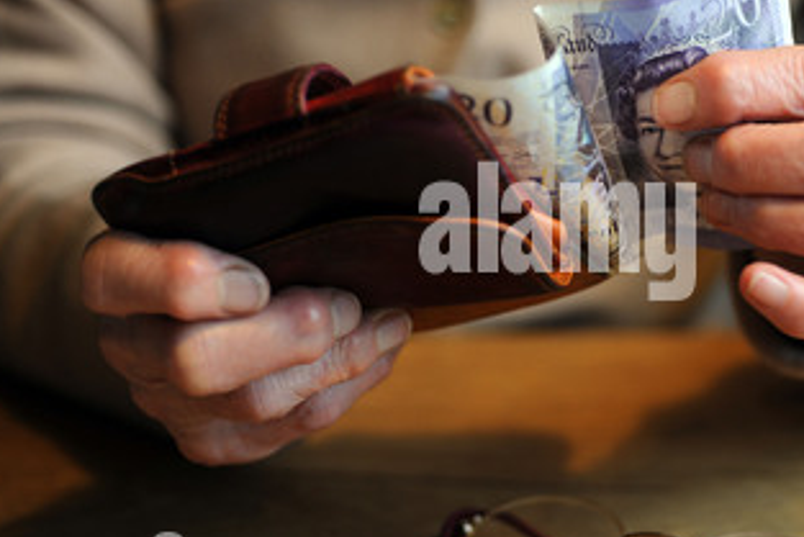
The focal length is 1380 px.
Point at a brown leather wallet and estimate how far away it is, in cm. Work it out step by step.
Position in the image: (340, 193)
Edge pixels: (114, 173), (602, 276)
Size in the image = √((602 - 114)² + (276 - 173)²) = 499 px
Physical size ≈ 13.6 cm
Distance = focal length × physical size / size in the image = 1380 × 13.6 / 499 = 37.6 cm
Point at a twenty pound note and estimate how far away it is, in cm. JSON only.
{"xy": [617, 88], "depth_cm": 42.0}
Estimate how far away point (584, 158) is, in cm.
39.6
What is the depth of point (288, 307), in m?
0.40
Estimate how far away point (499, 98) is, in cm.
37.3
